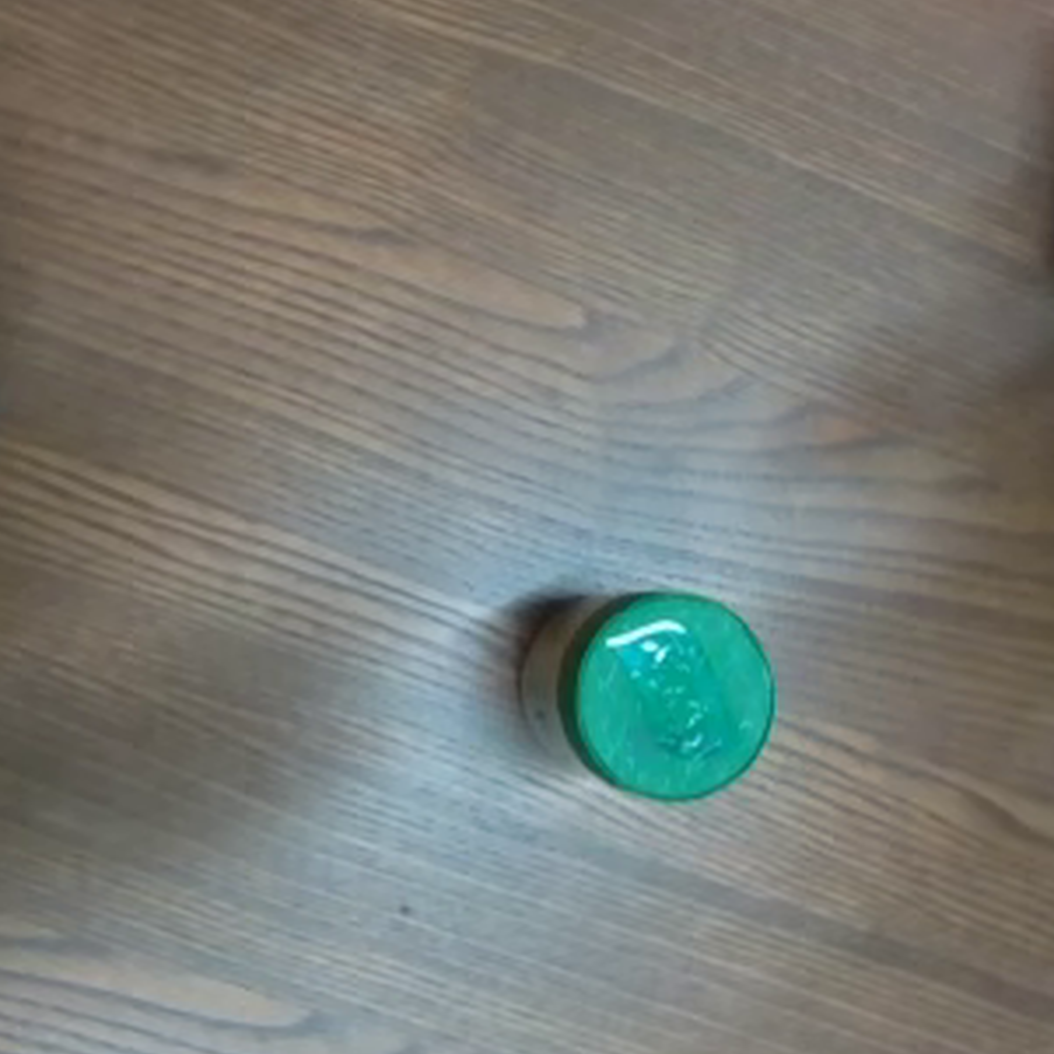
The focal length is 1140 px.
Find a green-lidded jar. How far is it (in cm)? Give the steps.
Pixel: (653, 698)
Endpoints: (649, 597), (649, 796)
Size in pixels = 796 - 597 = 199 px
Real size: about 6.2 cm
Depth = focal length * real size / size in pixels = 1140 * 6.2 / 199 = 35.5 cm
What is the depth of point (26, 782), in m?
0.40
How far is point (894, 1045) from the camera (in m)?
0.45
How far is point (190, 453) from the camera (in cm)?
41.7
